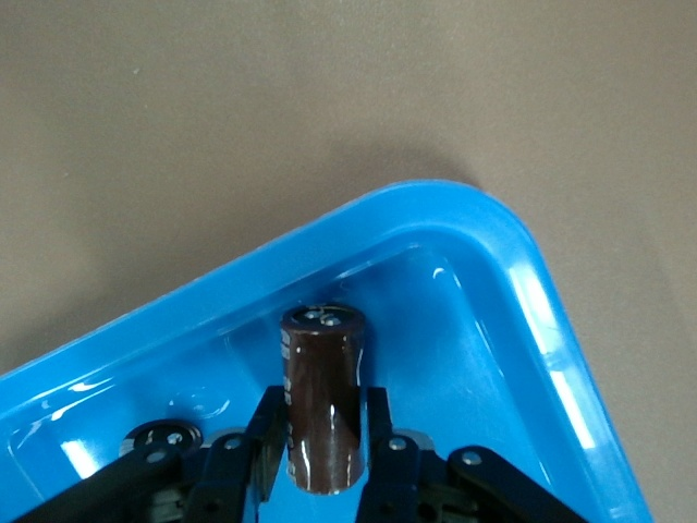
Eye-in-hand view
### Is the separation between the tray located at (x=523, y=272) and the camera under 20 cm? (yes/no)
yes

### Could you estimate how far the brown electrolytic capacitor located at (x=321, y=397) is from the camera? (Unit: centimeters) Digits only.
13.8

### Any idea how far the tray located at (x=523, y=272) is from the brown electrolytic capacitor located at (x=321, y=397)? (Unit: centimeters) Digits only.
7.4

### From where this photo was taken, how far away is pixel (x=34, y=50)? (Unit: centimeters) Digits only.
15.3

